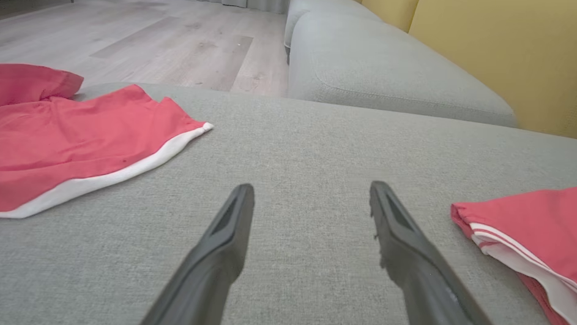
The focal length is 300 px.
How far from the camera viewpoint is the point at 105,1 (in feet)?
8.850

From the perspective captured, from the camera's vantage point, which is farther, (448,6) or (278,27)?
(278,27)

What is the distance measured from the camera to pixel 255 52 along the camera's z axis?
6.671 feet

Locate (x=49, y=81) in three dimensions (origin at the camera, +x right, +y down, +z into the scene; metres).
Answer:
(-0.289, -0.098, 0.374)

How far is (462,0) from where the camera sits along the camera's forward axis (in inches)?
44.33

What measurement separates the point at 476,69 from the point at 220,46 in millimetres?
1587

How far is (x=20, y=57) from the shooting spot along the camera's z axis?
1435 mm

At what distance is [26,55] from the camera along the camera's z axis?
1457mm

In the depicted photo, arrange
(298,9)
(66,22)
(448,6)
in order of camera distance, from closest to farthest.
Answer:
(448,6) < (298,9) < (66,22)

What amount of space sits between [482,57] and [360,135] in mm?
861

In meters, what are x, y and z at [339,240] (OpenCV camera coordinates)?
(0.041, 0.062, 0.234)

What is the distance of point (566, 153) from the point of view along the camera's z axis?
0.426 metres

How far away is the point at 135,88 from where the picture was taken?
1.252 ft

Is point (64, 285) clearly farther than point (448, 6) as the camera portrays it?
No

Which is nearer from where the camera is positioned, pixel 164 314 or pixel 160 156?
pixel 164 314

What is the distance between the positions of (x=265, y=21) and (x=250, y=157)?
9.835 feet

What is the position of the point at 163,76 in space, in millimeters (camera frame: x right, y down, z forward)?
(-588, -408, 1456)

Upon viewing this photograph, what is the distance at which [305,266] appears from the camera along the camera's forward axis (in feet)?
0.703

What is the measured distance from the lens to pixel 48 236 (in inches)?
8.44

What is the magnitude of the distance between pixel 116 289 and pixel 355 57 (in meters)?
0.772

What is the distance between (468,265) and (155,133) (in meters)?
0.312

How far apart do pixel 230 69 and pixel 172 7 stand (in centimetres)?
170.4

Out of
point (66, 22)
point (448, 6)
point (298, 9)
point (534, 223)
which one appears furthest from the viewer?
point (66, 22)
